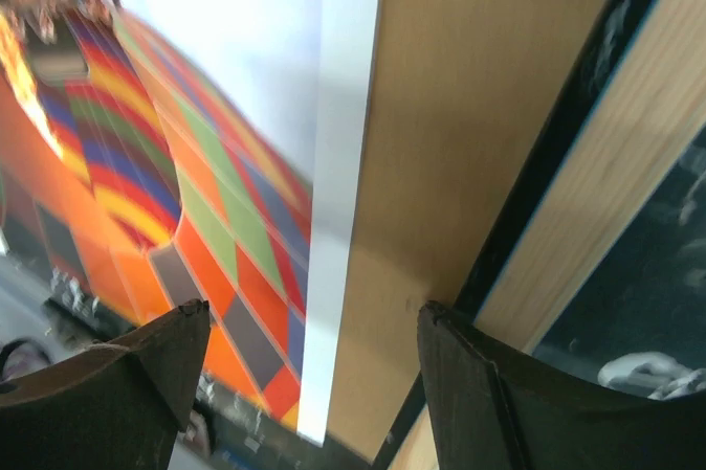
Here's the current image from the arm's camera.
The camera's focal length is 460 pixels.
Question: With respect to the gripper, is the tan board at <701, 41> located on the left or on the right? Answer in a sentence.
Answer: With respect to the fingers, the tan board at <701, 41> is located on the right.

